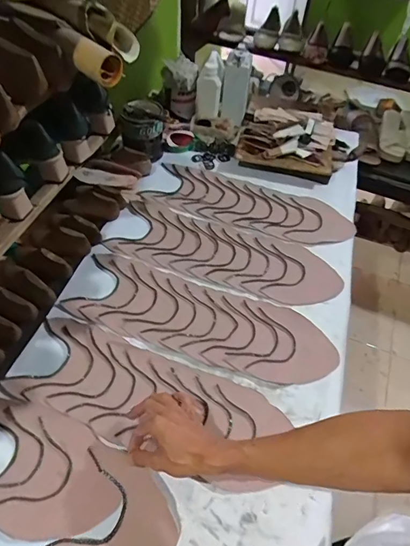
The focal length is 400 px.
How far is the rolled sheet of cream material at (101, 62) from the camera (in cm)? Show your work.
Endpoints: (74, 49), (121, 77)
True span ≈ 9.2 cm
Span in the image = sqrt((121 - 74)^2 + (77 - 49)^2) = 55 px
Distance from the camera = focal length * true span / span in the image = 400 * 9.2 / 55 = 66.9 cm
